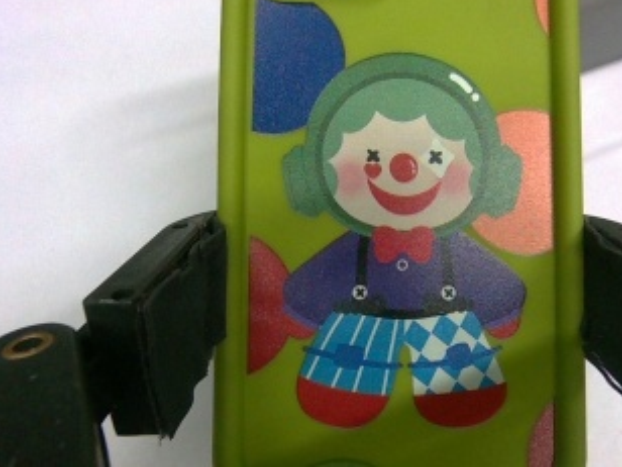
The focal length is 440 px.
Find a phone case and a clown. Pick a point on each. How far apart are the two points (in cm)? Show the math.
Phone case: pixel (398, 356), depth: about 8.0 cm
Clown: pixel (404, 166), depth: about 8.3 cm
Gap in the image plane: about 3.5 cm
Depth gap = 8.3 - 8.0 = 0.3 cm
Total distance = sqrt(gap in the image plane^2 + depth gap^2) = sqrt(3.5^2 + 0.3^2) = 3.5 cm
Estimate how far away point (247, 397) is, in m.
0.081
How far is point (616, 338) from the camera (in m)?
0.072
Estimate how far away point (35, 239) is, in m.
0.159
